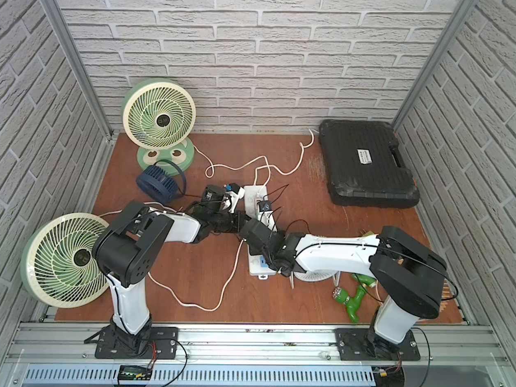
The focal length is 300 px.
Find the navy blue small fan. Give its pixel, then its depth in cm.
(157, 185), 92.3 cm
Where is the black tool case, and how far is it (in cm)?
(365, 166), 103.7 cm
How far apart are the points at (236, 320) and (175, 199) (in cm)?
42.8
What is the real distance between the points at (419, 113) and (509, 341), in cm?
72.0
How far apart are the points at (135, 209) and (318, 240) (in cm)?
36.7
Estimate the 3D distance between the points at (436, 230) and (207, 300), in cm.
78.8
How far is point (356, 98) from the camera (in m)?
1.142
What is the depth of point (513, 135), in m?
0.716
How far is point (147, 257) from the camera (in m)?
0.504
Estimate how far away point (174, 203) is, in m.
1.012
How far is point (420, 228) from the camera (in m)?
0.969
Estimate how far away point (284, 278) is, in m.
0.862
